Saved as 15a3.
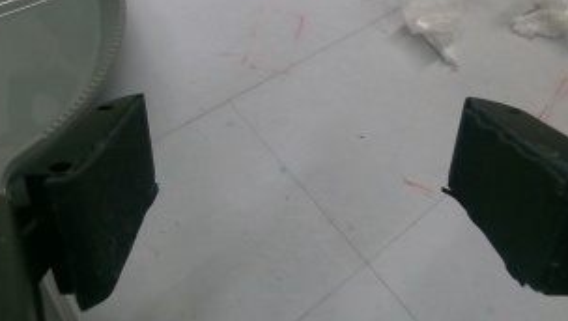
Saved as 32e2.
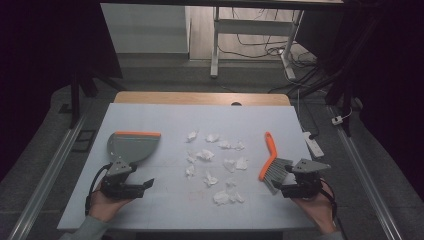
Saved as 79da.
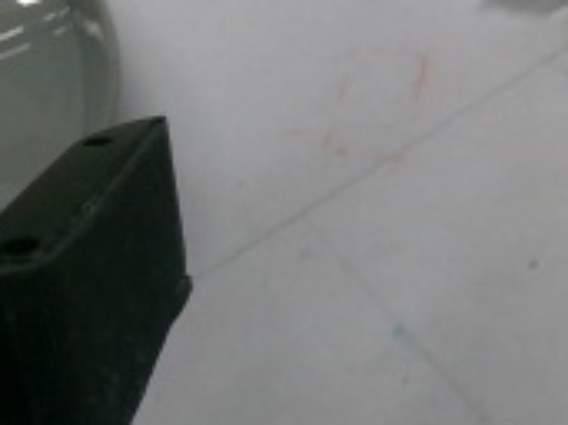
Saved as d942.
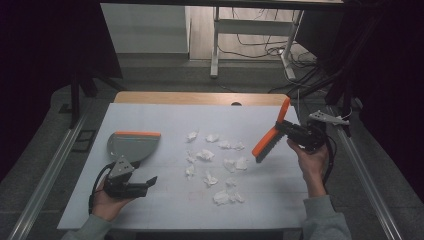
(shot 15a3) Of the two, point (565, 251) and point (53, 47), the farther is point (53, 47).
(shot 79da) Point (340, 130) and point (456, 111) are 3.5 cm apart.
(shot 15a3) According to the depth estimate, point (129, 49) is 19.7 cm from the camera.
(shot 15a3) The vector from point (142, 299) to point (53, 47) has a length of 13.0 cm.
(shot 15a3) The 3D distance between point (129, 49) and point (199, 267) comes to 11.5 cm.
